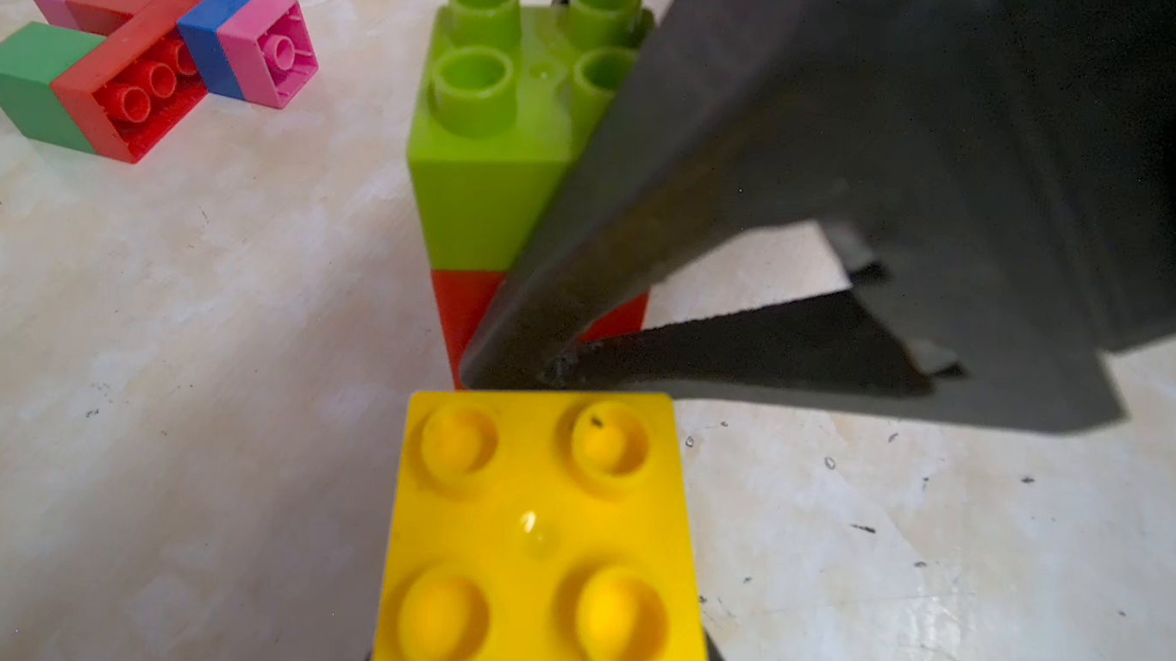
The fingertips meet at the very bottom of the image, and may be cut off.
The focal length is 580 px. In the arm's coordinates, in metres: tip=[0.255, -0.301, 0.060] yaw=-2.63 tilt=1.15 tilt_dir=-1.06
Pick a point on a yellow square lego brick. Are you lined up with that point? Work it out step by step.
Yellow square lego brick: at (536, 562)
Going straight down, the gripper lands at: (535, 625)
Error right in the picture ≈ 0.000 m
Error up in the picture ≈ -0.002 m
Picture right, in the arm's axes = (cos(yaw), sin(yaw)) = (cos(-2.63), sin(-2.63)) = (-0.872, -0.490)
Picture up, in the arm's axes = (-sin(yaw), cos(yaw)) = (0.490, -0.872)
Move = error right × picture right + error up × picture up = 0.000 × (-0.872, -0.490) + (-0.002) × (0.490, -0.872) = (-0.001, 0.002) m
Goal = tip + move = (0.255, -0.301) + (-0.001, 0.002) = (0.254, -0.299) m
Length of the move = √((-0.001)² + 0.002²) = 0.002 m
Lined up (within 0.02 m)? 0.002 < 0.02, so yes
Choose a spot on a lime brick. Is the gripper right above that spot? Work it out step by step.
Lime brick: at (498, 132)
Going straight down, the gripper lands at: (535, 625)
Error right in the picture ≈ -0.004 m
Error up in the picture ≈ 0.036 m
Picture right, in the arm's axes = (cos(yaw), sin(yaw)) = (cos(-2.63), sin(-2.63)) = (-0.872, -0.490)
Picture up, in the arm's axes = (-sin(yaw), cos(yaw)) = (0.490, -0.872)
Move = error right × picture right + error up × picture up = -0.004 × (-0.872, -0.490) + 0.036 × (0.490, -0.872) = (0.021, -0.029) m
Goal = tip + move = (0.255, -0.301) + (0.021, -0.029) = (0.276, -0.330) m
Length of the move = √(0.021² + (-0.029)²) = 0.036 m
Lined up (within 0.02 m)? 0.036 ≥ 0.02, so no
